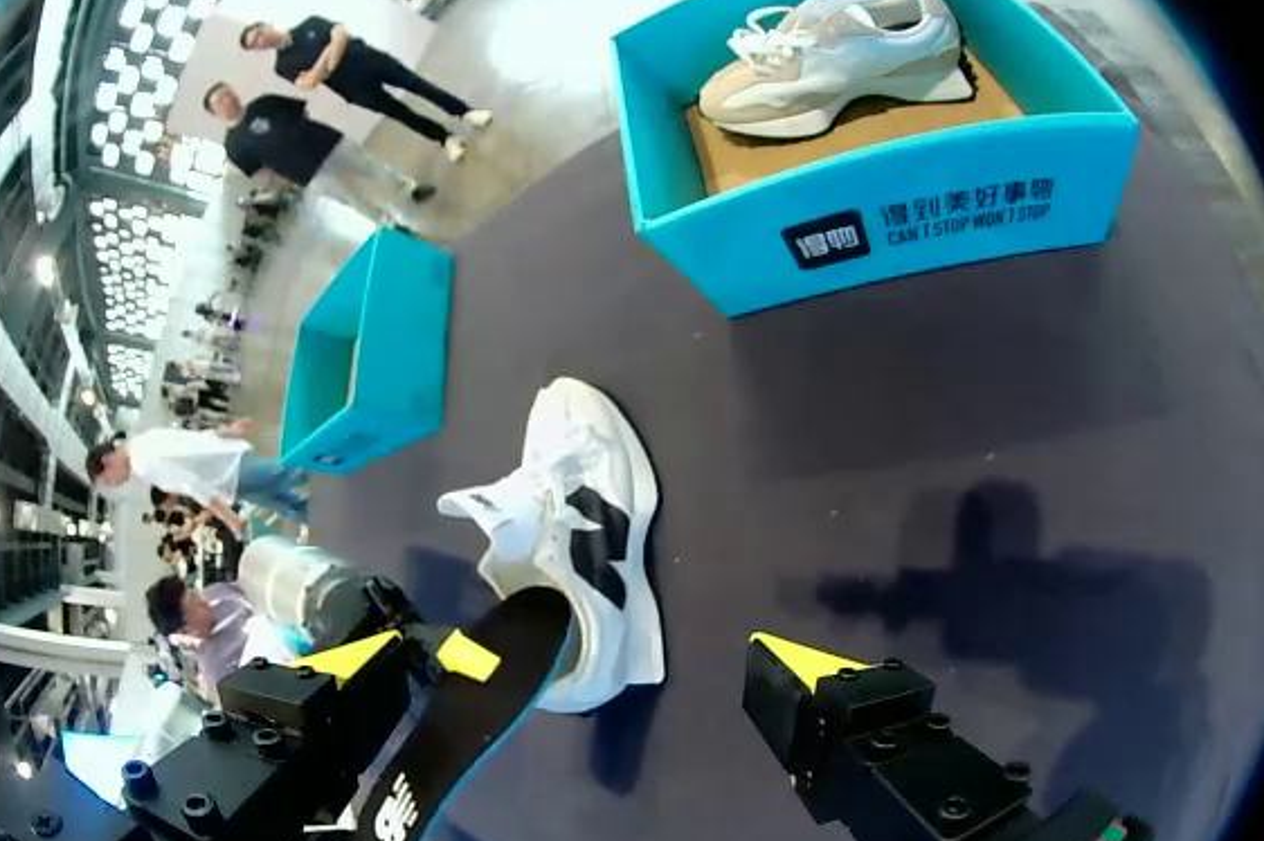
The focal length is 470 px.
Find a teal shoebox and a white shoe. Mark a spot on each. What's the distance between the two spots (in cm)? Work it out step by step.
Teal shoebox: pixel (750, 248), depth ≈ 27.6 cm
White shoe: pixel (563, 522), depth ≈ 34.8 cm
Gap in the image plane ≈ 22.4 cm
Depth gap = 34.8 - 27.6 = 7.2 cm
Distance = √(gap in the image plane² + depth gap²) = √(22.4² + 7.2²) = 23.5 cm
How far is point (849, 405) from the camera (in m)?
0.30
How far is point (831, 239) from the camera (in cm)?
25.4
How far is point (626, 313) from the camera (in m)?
0.45
